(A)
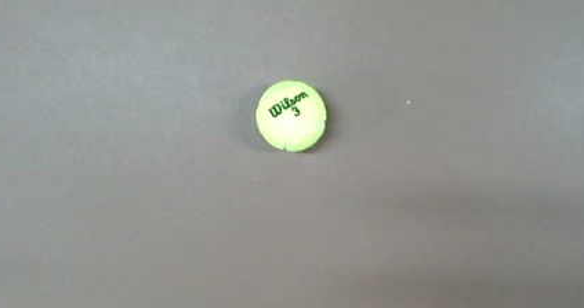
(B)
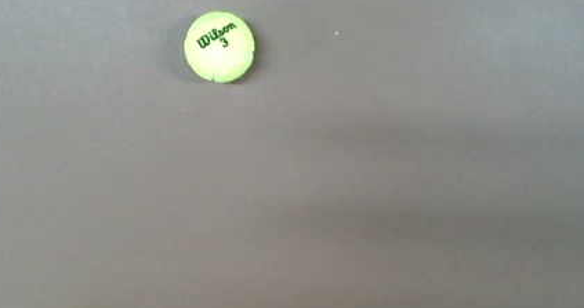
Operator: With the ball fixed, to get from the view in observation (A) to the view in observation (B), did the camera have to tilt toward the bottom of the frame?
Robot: yes
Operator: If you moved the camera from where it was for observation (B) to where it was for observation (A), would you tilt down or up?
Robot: up
